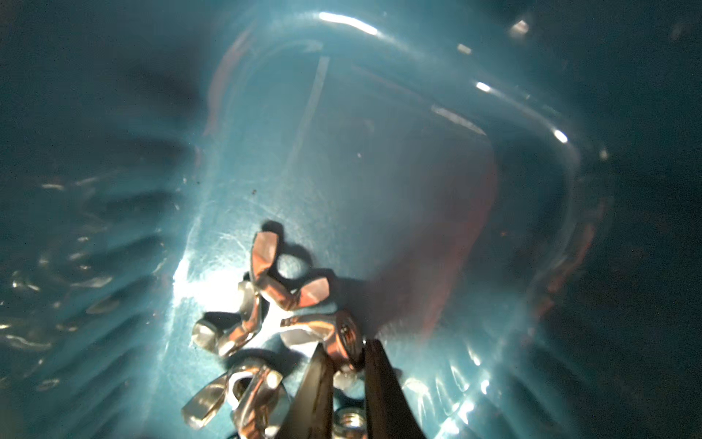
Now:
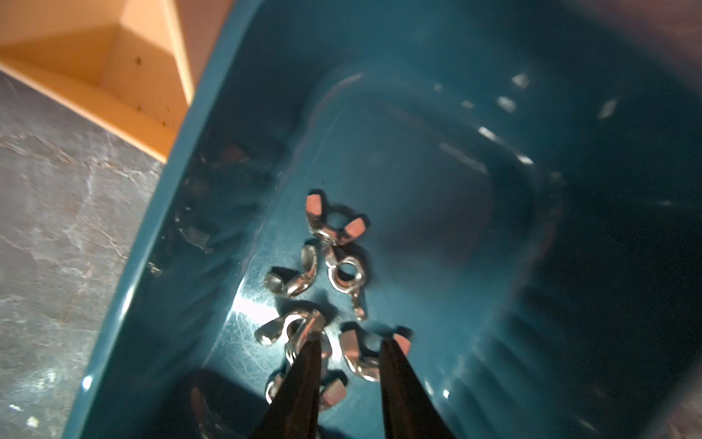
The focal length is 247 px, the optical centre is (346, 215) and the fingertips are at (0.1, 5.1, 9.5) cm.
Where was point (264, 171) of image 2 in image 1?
[150, 189]
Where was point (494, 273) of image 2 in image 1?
[508, 292]
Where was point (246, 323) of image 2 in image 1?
[183, 383]
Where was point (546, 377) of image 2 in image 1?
out of view
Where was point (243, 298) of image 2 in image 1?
[171, 354]
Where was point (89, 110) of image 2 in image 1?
out of view
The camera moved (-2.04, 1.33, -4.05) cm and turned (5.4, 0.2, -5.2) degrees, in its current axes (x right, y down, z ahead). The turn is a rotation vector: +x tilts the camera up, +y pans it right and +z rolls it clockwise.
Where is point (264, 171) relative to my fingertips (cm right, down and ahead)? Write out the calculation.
Same point in image 1: (150, 189)
Lens distortion: small
Without the rotation = (150, 189) rotated by (-5.4, -0.2, 5.2) degrees = (152, 195)
Shift in x = 152 - 264 = -112 px
Pixels from centre = 152 - 346 = -194 px
Depth = (focal length · move right - pixels from centre · move ahead) / shift = (247 · (-2.04) - (-194) · (-4.05)) / (-112) = (-503.88 - 785.7) / (-112) = -1289.58 / (-112) = 11.5 cm
Right of the camera = (x - centre x) · depth / focal length = (264 - 346) · 11.5 / 247 = -3.8 cm
Down from the camera = (y - centre y) · depth / focal length = (171 - 215) · 11.5 / 247 = -2.0 cm
Offset = (right, down, depth) - fingertips = (-3.8, -2.0, 11.5) - (0.1, 5.1, 9.5) = (-3.9, -7.1, 2.0) cm
Is that point where the fingertips would close? no
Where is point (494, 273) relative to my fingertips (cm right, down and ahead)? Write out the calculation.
Same point in image 1: (508, 292)
Lens distortion: small
Without the rotation = (508, 292) rotated by (-5.4, -0.2, 5.2) degrees = (504, 333)
Shift in y = 333 - 273 = 60 px
Pixels from centre = 333 - 215 = 118 px
Depth = (focal length · move down - pixels from centre · move ahead) / shift = (247 · 1.33 - 118 · (-4.05)) / 60 = (328.51 - (-477.9)) / 60 = 806.41 / 60 = 13.4 cm
Right of the camera ≈ 8.0 cm
Down from the camera ≈ 2.9 cm
Offset = (right, down, depth) - fingertips = (8.0, 2.9, 13.4) - (0.1, 5.1, 9.5) = (7.9, -2.2, 3.9) cm
Is that point where the fingertips would close? no
